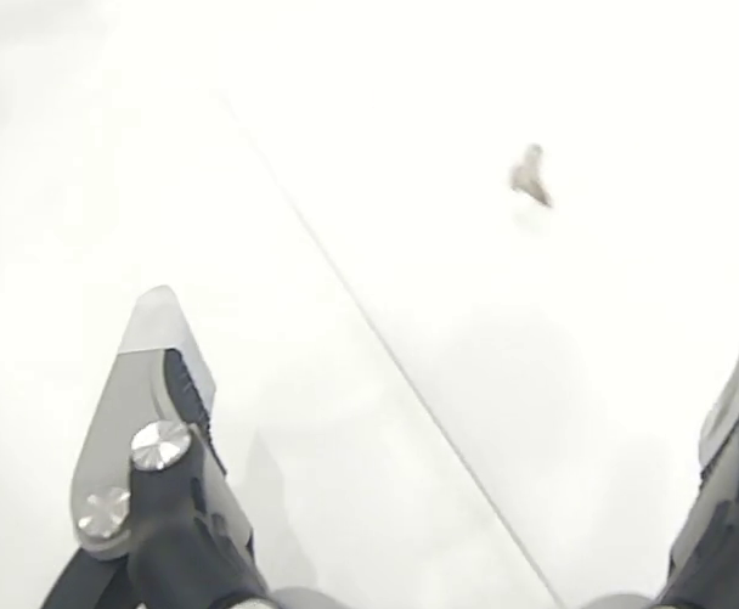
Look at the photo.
Q1. How far away from the viewer does the key seen at (530,176) sit? A rough figure will do.
A1. 228 mm

Q2. Does the gap between the lens and the surface at (337,148) exceed 200 mm? (Y/N)
A2. Y

Q3. From the camera's point of view, is the surface at (212,90) or the surface at (467,458) farther away?
A3. the surface at (212,90)

Q4. Less than 200 mm from the camera: is that where the surface at (336,48) is? (Y/N)
A4. N

Q5. Which is further into the scene, the surface at (73,6) or the surface at (457,457)?
A5. the surface at (73,6)

Q6. How far would I have to move to get from the key seen at (530,176) to the surface at (212,90) in a straight line? A rough figure will do.
A6. 148 mm

Q7. Depth of the surface at (485,189) from the viewer? A rough figure will do.
A7. 228 mm

